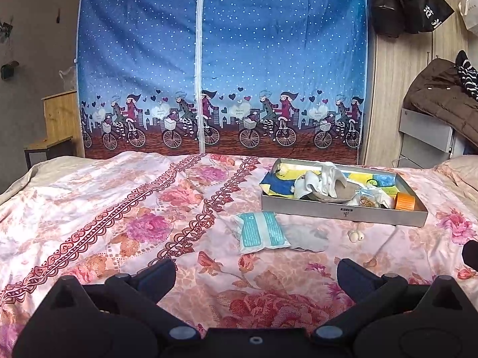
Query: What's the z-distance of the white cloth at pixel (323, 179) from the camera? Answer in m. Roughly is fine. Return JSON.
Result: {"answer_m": 0.53}
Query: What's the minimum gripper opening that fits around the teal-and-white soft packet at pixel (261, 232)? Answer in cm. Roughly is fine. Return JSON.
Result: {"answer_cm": 7}
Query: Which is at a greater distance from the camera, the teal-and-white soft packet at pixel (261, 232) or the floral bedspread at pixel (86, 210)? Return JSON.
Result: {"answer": "floral bedspread"}
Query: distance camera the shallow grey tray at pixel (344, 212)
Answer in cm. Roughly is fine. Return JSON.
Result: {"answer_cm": 51}
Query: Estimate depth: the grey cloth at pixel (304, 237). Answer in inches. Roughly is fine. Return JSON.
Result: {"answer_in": 18}
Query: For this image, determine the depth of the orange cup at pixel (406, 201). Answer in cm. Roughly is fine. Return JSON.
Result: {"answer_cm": 49}
